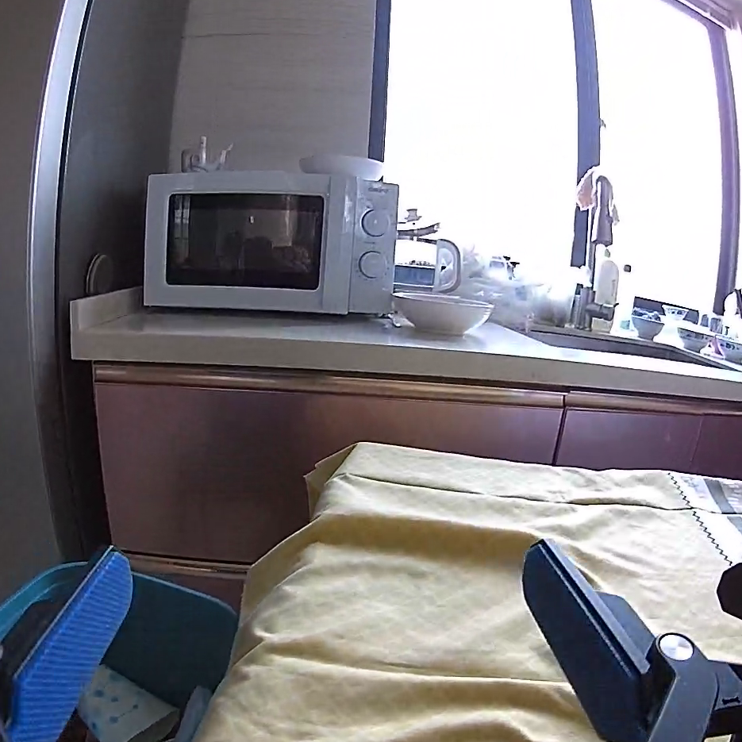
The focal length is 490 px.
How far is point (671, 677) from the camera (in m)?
0.06
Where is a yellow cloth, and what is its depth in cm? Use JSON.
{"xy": [441, 609], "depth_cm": 27.3}
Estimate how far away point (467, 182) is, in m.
1.24
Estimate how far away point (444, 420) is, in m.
0.70
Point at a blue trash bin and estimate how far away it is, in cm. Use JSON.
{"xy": [171, 631], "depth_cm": 34.8}
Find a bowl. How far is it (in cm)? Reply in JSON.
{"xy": [444, 311], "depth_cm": 79.9}
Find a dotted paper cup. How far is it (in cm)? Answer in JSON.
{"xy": [121, 705], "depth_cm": 32.8}
